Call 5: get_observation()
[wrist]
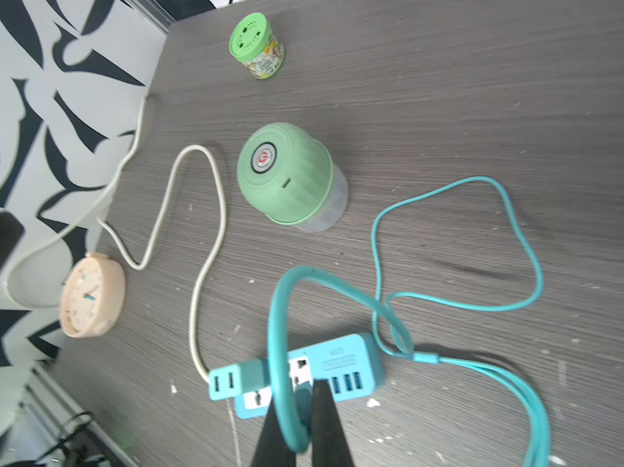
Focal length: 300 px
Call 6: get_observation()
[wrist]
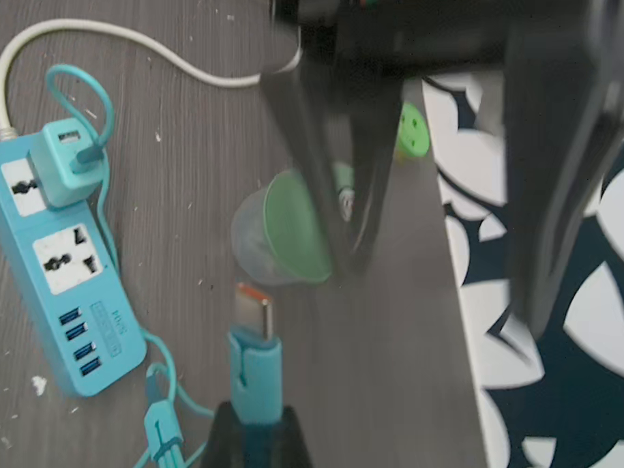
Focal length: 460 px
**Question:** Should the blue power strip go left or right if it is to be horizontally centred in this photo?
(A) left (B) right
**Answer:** (B) right

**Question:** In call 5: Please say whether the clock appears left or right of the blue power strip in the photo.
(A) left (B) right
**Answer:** (A) left

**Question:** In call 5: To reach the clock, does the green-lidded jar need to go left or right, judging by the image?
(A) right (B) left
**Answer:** (B) left

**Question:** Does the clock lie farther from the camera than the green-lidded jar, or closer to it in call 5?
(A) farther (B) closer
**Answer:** (A) farther

